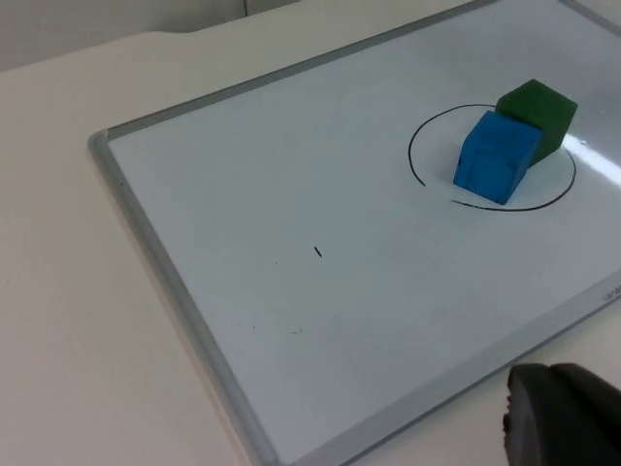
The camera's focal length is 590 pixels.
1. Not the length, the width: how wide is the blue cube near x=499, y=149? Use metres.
0.056
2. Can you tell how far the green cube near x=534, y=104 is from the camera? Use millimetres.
517
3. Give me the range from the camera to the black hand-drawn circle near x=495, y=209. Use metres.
0.513
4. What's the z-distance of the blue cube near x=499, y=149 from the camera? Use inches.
19.0
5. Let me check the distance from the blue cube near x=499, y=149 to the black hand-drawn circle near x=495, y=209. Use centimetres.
5.5
